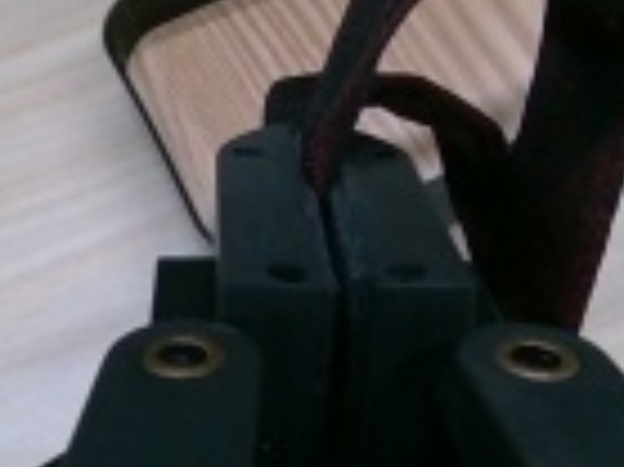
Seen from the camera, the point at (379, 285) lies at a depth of 3.3 in.
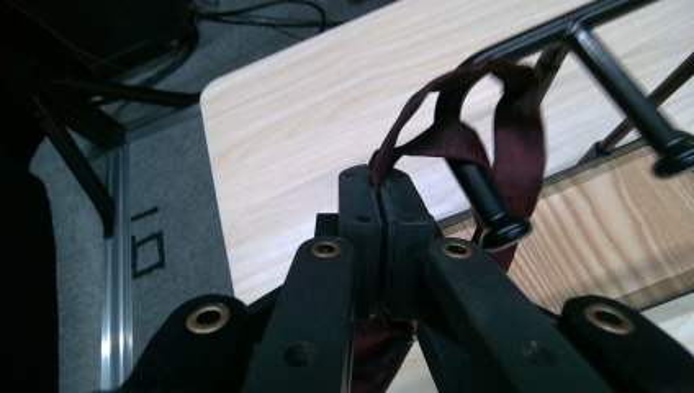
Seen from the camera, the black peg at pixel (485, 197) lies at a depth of 3.2 in.
